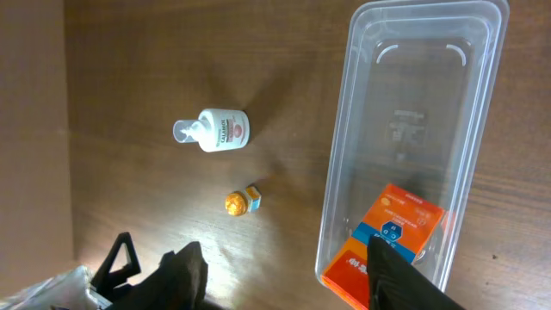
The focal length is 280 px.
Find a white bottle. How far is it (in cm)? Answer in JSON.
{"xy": [220, 129], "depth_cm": 40.9}
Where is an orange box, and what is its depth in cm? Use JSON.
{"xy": [402, 218], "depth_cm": 30.6}
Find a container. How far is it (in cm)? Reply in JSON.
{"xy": [424, 50], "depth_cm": 34.6}
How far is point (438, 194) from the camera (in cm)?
35.4
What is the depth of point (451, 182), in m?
0.35
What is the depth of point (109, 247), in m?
0.72
